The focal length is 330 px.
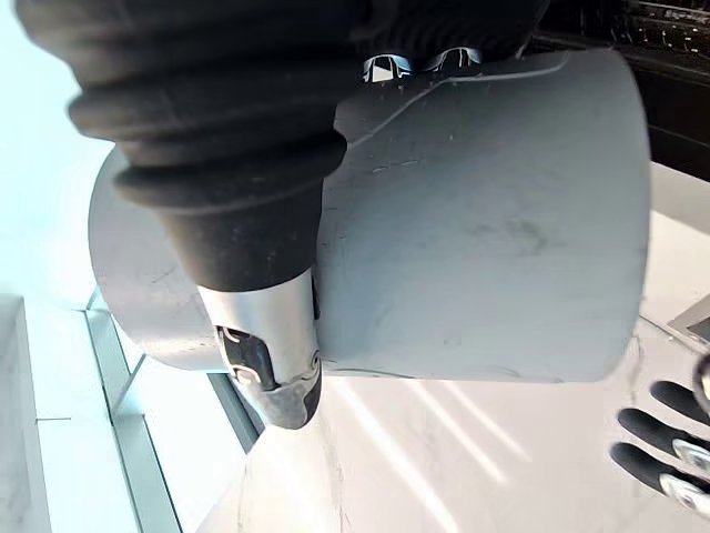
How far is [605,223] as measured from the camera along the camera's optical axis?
0.075 metres

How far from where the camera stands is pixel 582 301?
0.258ft

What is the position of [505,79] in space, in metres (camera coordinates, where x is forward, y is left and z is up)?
(0.080, -0.038, 0.048)

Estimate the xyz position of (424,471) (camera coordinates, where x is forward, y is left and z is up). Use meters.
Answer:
(0.568, -0.133, -0.324)

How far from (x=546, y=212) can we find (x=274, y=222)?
0.199 feet

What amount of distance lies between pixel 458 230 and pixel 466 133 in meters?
0.024

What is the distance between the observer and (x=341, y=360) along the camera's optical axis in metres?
0.097

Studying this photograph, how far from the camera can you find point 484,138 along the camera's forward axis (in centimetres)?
8.0

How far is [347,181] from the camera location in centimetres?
8.4

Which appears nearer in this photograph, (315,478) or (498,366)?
(498,366)

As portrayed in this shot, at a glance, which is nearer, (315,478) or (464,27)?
(464,27)

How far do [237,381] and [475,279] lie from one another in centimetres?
6.4

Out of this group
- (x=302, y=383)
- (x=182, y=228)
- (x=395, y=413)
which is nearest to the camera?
(x=182, y=228)

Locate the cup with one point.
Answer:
(488,222)

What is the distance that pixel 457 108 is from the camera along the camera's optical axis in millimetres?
82

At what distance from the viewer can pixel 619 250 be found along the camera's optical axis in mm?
75

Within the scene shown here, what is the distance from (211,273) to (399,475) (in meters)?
0.627

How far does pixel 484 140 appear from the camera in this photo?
0.261 feet
